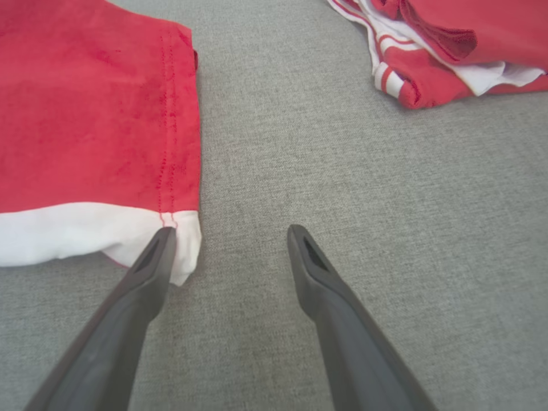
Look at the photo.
How much farther than point x=33, y=89 is point x=155, y=57 from the camera? Give it in millimeters. Leave out the unit.
32
Which is farther out, point x=424, y=209 or point x=523, y=41?
point x=523, y=41
Not the pixel distance, the real one: how far is point x=424, y=209 from point x=420, y=202? Give it in millimeters. Leave out the unit.
4
I'd like the distance from the camera to point x=420, y=202. Give it in millimeters. Leave out the unit.
145
What is the distance between the camera and point x=30, y=51? Give it in millimeters. Leave out the unit.
134
Tell me how far it is between point x=30, y=51 and point x=155, y=57. Give it in millimeters. Leave out the unit.
64
How far away from the viewer does point x=291, y=147 sit? Give it in millimeters. Leave out the unit.
158
